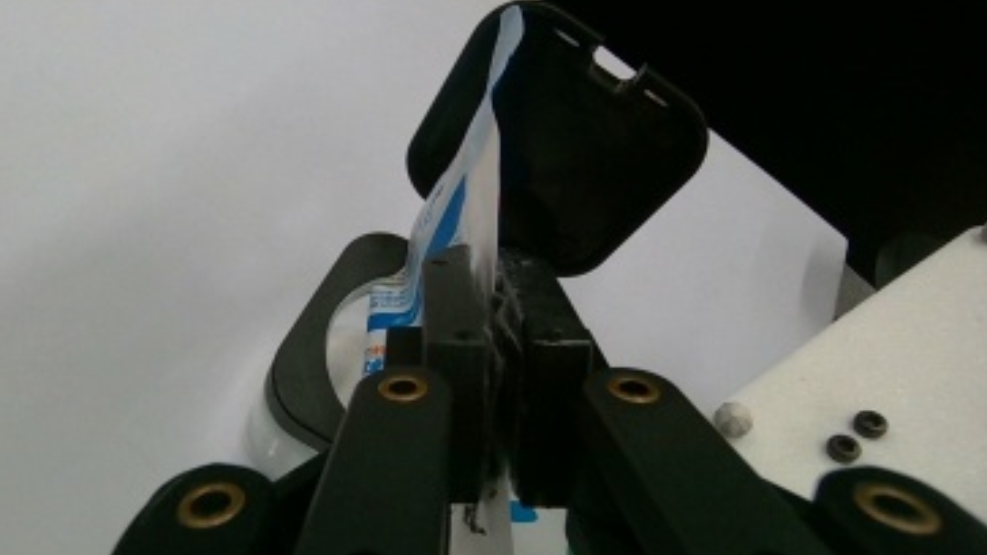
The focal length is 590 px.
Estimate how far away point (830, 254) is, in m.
0.437
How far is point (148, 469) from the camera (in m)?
0.215
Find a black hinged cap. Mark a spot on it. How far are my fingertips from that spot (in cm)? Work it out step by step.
Where the fingertips would meet: at (474, 299), depth ≈ 11.2 cm
Black hinged cap: at (602, 134), depth ≈ 16.6 cm
Ahead = object depth − fingertip depth = 16.6 − 11.2 = 5.4 cm
Right of the fingertips ≈ 4.1 cm
Down from the fingertips ≈ -4.5 cm
Distance = √(ahead² + right² + down²) = √(5.4² + 4.1² + (-4.5)²) = 8.1 cm
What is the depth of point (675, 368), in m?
0.331
